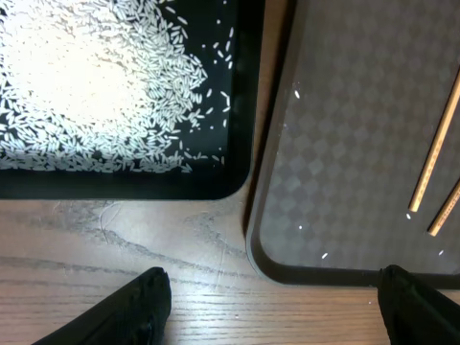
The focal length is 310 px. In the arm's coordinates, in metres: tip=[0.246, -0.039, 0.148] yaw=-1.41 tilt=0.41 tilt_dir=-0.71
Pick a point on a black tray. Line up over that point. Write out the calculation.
Black tray: pixel (215, 181)
Where the gripper would land: (213, 188)
Gap right in the image ≈ 0.004 m
Gap up in the image ≈ -0.001 m
Image right, in the arm's axes = (cos(yaw), sin(yaw)) = (cos(-1.41), sin(-1.41)) = (0.160, -0.987)
Image up, in the arm's axes = (-sin(yaw), cos(yaw)) = (0.987, 0.160)
Move = gap right × image right + gap up × image up = 0.004 × (0.160, -0.987) + (-0.001) × (0.987, 0.160) = (0.000, -0.004) m
Target = tip + move = (0.246, -0.039) + (0.000, -0.004) = (0.246, -0.043) m
Length of the move = √(0.000² + (-0.004)²) = 0.004 m
Already lined up (within 0.02 m)? 0.004 < 0.02, so yes
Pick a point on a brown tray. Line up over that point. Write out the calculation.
Brown tray: pixel (377, 51)
Where the gripper would land: (213, 188)
Gap right in the image ≈ 0.140 m
Gap up in the image ≈ 0.101 m
Image right, in the arm's axes = (cos(yaw), sin(yaw)) = (cos(-1.41), sin(-1.41)) = (0.160, -0.987)
Image up, in the arm's axes = (-sin(yaw), cos(yaw)) = (0.987, 0.160)
Move = gap right × image right + gap up × image up = 0.140 × (0.160, -0.987) + 0.101 × (0.987, 0.160) = (0.122, -0.122) m
Target = tip + move = (0.246, -0.039) + (0.122, -0.122) = (0.368, -0.161) m
Length of the move = √(0.122² + (-0.122)²) = 0.173 m
Already lined up (within 0.02 m)? 0.173 ≥ 0.02, so no
